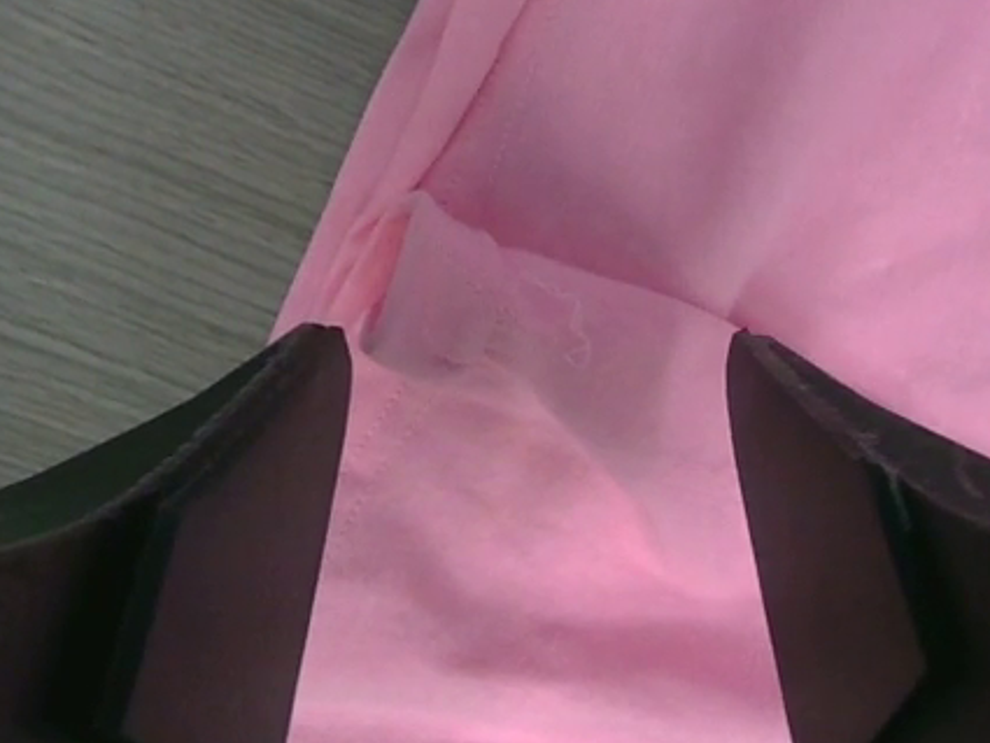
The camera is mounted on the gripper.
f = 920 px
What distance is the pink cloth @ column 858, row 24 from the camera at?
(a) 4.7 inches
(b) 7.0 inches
(b)
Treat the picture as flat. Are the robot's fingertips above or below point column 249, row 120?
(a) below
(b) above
(a)
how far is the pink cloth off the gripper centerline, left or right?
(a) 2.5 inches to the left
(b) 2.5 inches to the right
(b)
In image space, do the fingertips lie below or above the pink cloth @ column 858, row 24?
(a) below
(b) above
(a)
